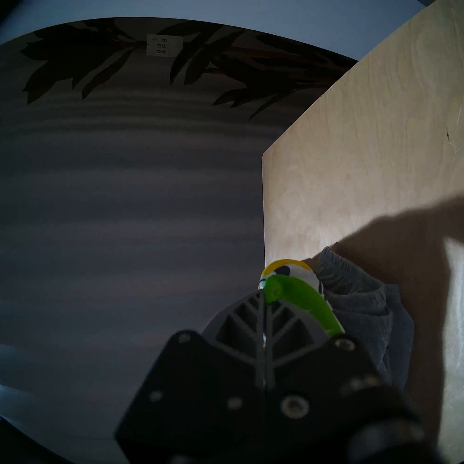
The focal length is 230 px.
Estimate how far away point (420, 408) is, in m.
0.16
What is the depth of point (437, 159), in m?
0.16
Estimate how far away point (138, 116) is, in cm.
88.7
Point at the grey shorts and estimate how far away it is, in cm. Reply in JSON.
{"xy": [364, 310], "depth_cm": 18.1}
